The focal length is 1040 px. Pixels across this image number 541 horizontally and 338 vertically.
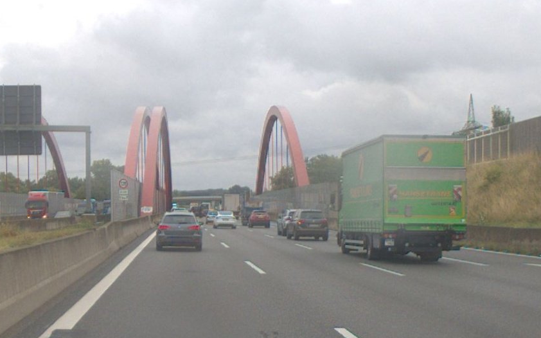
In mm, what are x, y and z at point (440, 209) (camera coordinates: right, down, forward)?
(5000, 1153, 31071)

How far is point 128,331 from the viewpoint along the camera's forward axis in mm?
13028

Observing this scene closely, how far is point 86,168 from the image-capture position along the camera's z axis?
2973 inches

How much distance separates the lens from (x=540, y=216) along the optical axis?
50011 millimetres

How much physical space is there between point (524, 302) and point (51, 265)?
27.2 ft

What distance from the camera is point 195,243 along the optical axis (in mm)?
36755

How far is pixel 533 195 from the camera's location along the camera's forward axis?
54.2 m

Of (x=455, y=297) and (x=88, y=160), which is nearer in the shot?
(x=455, y=297)

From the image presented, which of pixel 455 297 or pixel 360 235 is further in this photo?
pixel 360 235

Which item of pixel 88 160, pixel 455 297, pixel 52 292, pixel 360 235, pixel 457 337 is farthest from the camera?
pixel 88 160

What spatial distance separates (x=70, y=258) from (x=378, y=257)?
47.1ft

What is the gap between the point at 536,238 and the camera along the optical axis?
42312 millimetres

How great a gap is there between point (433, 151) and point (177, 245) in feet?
33.9

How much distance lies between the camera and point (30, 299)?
1503 centimetres

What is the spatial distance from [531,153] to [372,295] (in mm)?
49767

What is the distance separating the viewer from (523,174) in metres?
60.8

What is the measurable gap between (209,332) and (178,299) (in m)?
4.88

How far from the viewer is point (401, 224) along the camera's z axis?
30.9m

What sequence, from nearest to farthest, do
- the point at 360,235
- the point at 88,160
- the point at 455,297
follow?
the point at 455,297
the point at 360,235
the point at 88,160

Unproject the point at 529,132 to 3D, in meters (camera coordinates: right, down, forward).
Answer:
(16.88, -2.27, 69.17)

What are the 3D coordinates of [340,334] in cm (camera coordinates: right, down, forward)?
(87, 197, 1294)

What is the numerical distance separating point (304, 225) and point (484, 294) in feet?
114

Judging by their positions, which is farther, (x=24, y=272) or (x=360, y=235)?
(x=360, y=235)
